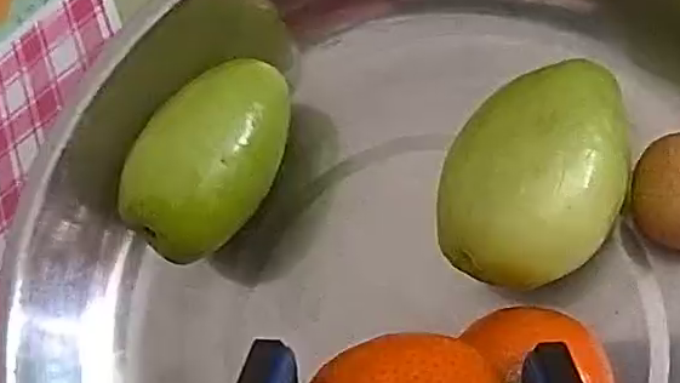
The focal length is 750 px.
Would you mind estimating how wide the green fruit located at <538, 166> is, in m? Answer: I'd estimate 0.039 metres.
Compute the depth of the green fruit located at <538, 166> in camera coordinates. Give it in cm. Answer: 15.0 centimetres or so.
